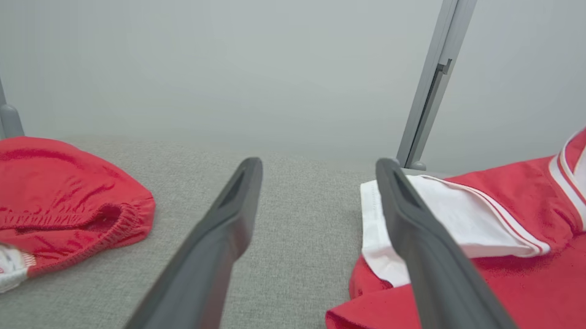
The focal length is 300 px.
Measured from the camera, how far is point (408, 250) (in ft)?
0.25

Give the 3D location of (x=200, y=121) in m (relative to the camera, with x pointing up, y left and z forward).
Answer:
(0.108, 0.224, 0.757)

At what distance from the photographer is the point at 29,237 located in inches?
9.48

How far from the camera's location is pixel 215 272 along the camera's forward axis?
7.0 cm

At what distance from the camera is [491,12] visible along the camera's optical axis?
0.56m

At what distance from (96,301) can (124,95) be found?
643mm

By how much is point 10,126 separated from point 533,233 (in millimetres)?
1113

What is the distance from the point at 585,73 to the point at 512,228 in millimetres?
647

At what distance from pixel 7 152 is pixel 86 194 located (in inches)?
4.16

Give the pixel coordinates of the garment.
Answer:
(549, 266)

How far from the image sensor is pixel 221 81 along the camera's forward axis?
70.1cm

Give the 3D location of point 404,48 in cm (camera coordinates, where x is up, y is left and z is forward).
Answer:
(25.5, -24.2, 61.6)

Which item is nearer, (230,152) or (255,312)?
(255,312)

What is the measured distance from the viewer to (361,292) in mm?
229

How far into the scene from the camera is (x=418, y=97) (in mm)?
668

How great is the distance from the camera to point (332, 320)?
0.672ft

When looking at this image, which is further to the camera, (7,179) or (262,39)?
(262,39)

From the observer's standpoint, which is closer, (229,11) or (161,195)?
(161,195)
